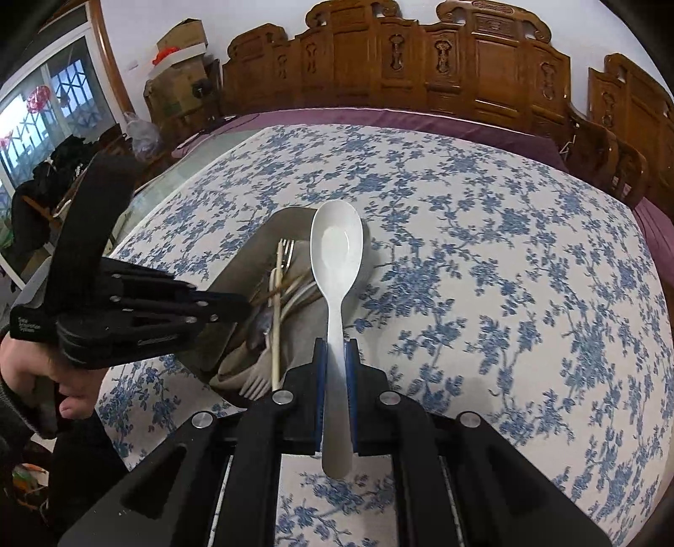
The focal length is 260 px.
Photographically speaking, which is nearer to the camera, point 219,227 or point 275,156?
point 219,227

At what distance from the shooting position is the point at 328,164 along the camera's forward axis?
1.503 ft

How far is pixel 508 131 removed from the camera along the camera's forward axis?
74.6cm

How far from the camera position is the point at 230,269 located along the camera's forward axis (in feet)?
0.834

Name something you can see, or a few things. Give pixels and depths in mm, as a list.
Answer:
- white spoon (337,252): 158 mm
- metal tray (249,269): 281 mm
- blue-and-white floral cloth (505,294): 236 mm

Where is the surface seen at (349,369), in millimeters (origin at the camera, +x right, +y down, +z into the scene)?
(6, 33, 98)

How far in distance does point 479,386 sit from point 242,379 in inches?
7.93

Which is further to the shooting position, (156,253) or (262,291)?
(156,253)

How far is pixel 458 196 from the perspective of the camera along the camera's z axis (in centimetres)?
34.6

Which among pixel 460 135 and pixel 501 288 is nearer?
pixel 501 288

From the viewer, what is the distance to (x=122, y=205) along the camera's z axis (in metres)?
0.085

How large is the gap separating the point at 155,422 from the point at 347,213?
28.8 cm

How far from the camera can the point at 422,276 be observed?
0.269 metres

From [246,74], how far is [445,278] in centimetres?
185.9

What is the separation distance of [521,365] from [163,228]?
2.009ft

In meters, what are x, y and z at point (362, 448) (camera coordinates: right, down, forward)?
(0.008, 0.049, 0.066)

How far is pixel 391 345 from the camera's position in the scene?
22.9 centimetres

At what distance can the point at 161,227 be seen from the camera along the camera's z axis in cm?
44.0
